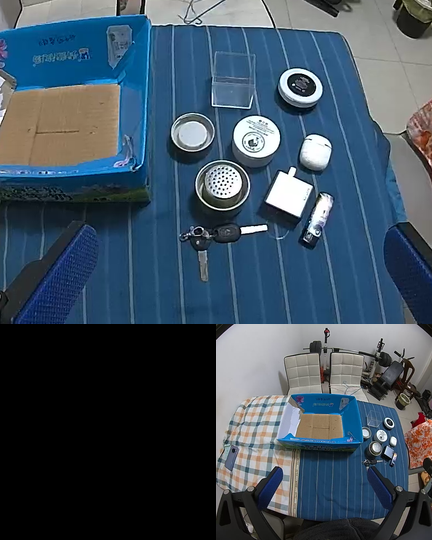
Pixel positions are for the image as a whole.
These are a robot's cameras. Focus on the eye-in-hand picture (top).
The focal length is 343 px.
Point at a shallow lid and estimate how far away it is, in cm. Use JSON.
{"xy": [192, 130], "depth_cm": 49.3}
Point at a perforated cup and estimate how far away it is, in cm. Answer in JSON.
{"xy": [222, 186], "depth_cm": 42.1}
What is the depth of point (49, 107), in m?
0.510
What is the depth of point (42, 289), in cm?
7.4
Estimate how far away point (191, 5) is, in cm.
108.8
